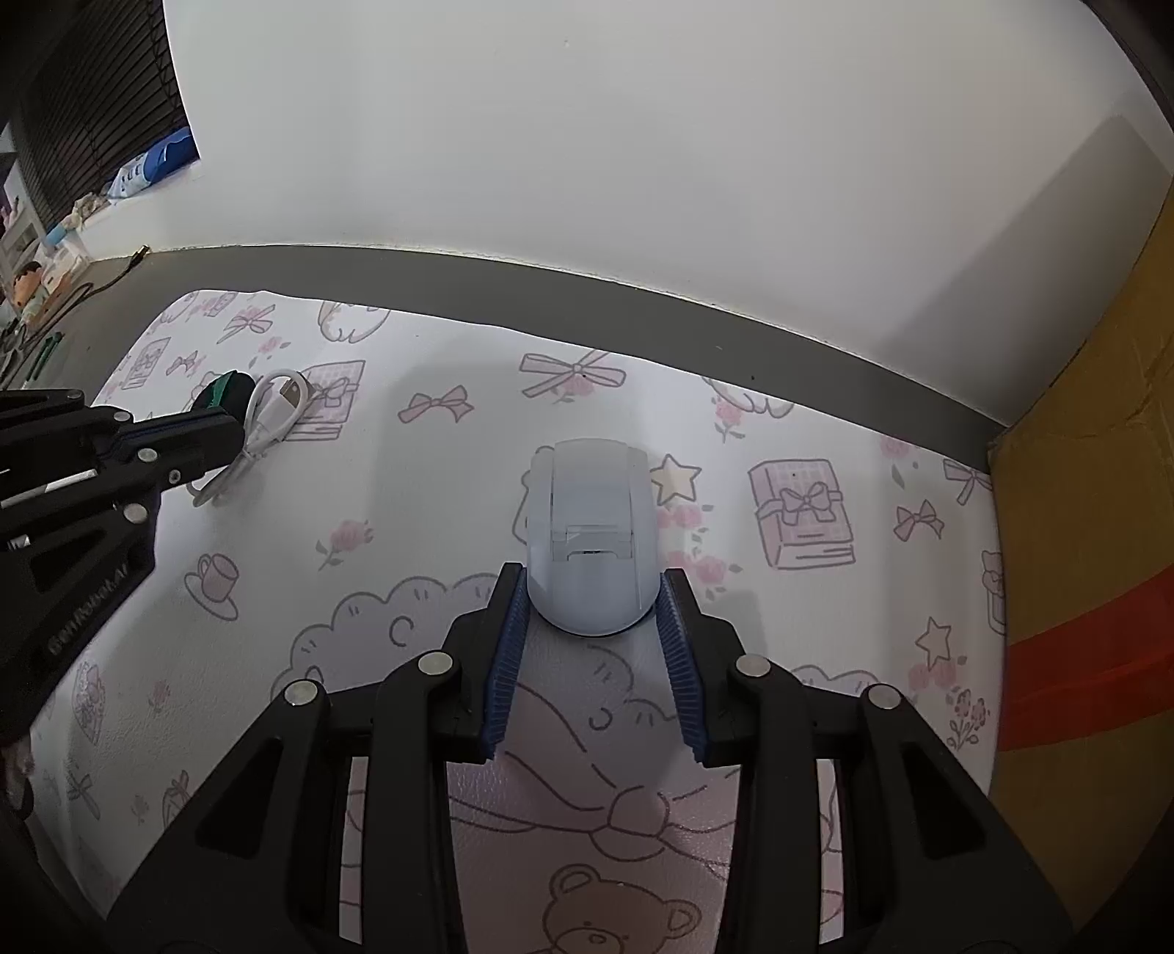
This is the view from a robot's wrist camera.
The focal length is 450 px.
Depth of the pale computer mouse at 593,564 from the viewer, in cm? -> 11.9 centimetres
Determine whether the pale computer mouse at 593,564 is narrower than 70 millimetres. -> Yes
